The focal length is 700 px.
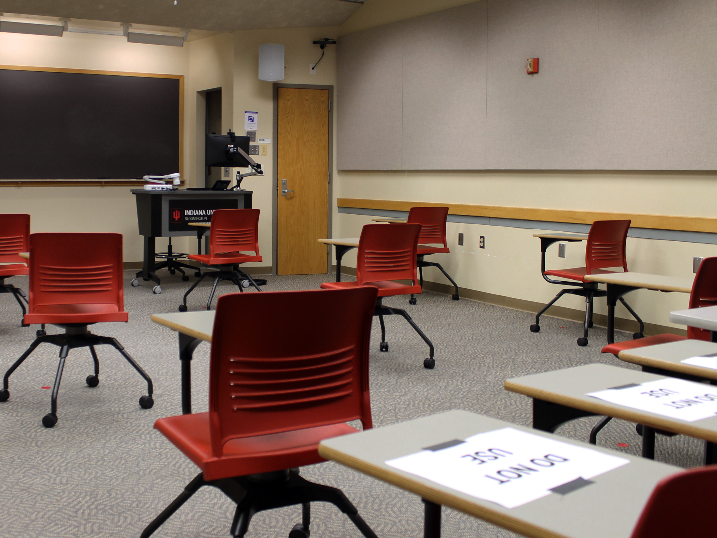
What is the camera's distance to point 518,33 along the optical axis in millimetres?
6184

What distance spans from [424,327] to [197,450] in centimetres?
390

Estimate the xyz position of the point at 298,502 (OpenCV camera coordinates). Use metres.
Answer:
(-0.16, 0.62, 1.87)

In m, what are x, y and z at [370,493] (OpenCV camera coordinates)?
(0.04, 0.80, 2.50)

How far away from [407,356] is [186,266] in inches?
159

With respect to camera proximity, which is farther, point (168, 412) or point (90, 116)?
point (90, 116)

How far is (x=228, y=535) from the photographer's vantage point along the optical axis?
2204mm

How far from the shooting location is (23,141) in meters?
8.03

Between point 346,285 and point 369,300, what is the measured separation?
280cm

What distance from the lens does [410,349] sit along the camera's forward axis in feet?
15.6

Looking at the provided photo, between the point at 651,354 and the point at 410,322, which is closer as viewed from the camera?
the point at 651,354

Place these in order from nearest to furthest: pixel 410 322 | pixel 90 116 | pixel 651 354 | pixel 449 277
pixel 651 354, pixel 410 322, pixel 449 277, pixel 90 116

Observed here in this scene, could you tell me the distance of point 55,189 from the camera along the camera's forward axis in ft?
27.3

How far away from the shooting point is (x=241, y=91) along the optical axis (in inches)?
319

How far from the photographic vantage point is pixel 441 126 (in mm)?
7046

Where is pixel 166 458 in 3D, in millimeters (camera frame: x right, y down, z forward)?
(-769, 762, 2820)

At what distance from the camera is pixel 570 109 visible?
5757 mm

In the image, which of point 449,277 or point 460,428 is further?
point 449,277

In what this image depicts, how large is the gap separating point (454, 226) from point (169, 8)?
379 cm

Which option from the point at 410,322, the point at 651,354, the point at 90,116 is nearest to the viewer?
the point at 651,354

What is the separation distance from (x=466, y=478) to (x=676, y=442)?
248 centimetres

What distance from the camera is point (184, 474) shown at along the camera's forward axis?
2.66 meters

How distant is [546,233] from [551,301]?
61 centimetres
